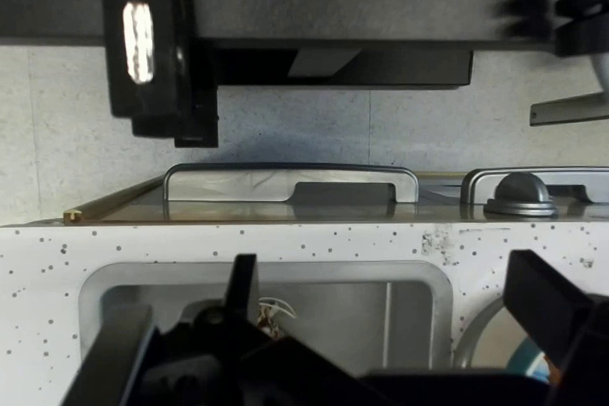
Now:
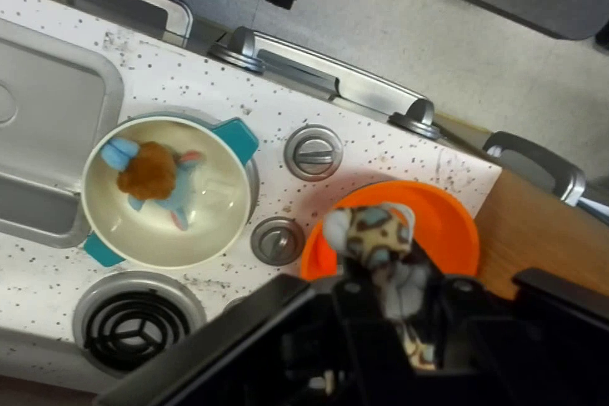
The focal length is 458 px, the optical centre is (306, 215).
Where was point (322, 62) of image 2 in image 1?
[560, 175]
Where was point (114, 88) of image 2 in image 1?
[443, 292]
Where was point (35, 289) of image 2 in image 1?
out of view
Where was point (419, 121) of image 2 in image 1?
out of view
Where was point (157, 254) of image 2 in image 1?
out of view
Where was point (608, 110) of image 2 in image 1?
out of view
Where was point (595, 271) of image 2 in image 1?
out of view
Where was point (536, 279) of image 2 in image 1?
out of view
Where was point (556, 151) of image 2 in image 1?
out of view
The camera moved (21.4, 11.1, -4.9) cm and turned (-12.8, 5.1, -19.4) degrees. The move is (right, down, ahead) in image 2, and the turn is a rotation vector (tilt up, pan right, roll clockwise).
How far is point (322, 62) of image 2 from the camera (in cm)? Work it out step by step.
Match in image 1: (560, 175)
Lens distortion: small
Corrected for the turn = (560, 175) rotated by (12.8, -5.1, 19.4) degrees = (531, 154)
Shift in x = 531 - 322 = 209 px
Pixels from centre = 531 - 306 = 225 px
Depth = (focal length · move right - pixels from centre · move ahead) / shift = (458 · 21.4 - 225 · (-4.9)) / 209 = (9801.2 - (-1102.5)) / 209 = 10903.7 / 209 = 52.2 cm
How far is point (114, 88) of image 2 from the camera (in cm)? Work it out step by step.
Match in image 1: (443, 292)
Lens distortion: small
Corrected for the turn = (443, 292) rotated by (12.8, -5.1, 19.4) degrees = (383, 223)
Shift in x = 383 - 114 = 269 px
Pixels from centre = 383 - 306 = 77 px
Depth = (focal length · move right - pixels from centre · move ahead) / shift = (458 · 21.4 - 77 · (-4.9)) / 269 = (9801.2 - (-377.3)) / 269 = 10178.5 / 269 = 37.8 cm
